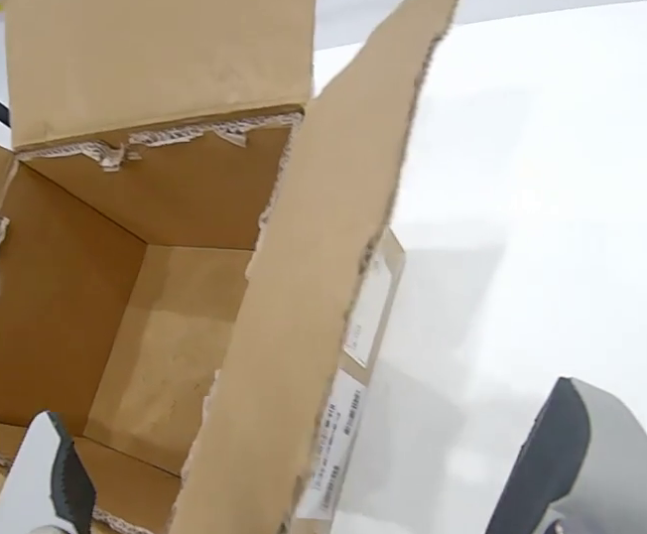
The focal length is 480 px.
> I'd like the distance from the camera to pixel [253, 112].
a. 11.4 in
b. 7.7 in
a
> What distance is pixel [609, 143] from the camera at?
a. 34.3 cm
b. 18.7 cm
a
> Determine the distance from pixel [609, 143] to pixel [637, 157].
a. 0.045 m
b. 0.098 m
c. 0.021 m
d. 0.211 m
c
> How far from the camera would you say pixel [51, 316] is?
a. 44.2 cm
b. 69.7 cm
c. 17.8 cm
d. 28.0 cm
a
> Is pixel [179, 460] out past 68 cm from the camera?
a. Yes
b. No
b
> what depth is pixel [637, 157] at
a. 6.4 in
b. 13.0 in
b
